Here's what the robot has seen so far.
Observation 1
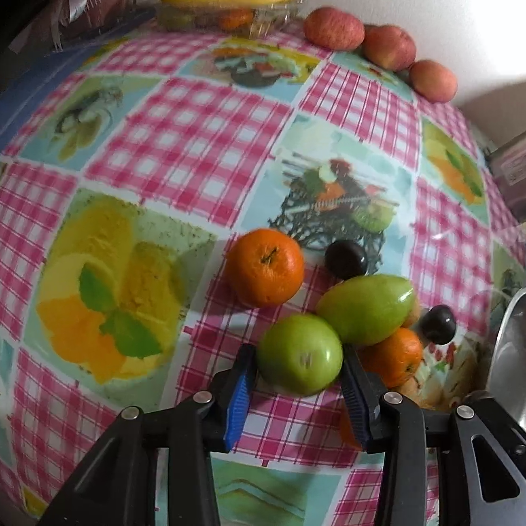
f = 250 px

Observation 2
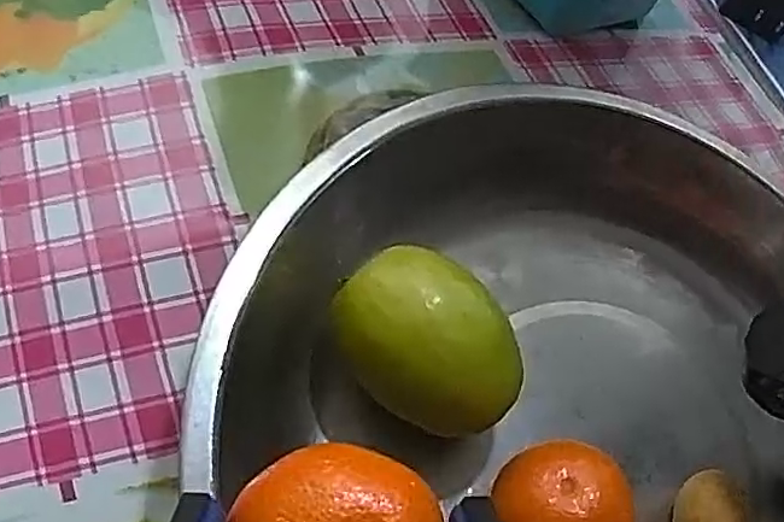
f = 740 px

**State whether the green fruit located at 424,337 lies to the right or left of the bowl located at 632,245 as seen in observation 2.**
left

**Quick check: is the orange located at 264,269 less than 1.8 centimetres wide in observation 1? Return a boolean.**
false

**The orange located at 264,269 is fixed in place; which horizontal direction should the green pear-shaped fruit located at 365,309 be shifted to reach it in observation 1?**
left

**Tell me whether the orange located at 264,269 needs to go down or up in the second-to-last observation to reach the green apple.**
down

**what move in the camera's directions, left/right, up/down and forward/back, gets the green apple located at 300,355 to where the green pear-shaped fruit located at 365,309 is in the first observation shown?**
right 3.2 centimetres, then up 1.6 centimetres, then forward 2.0 centimetres

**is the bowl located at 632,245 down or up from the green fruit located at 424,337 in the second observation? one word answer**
up

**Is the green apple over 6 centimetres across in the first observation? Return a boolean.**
false

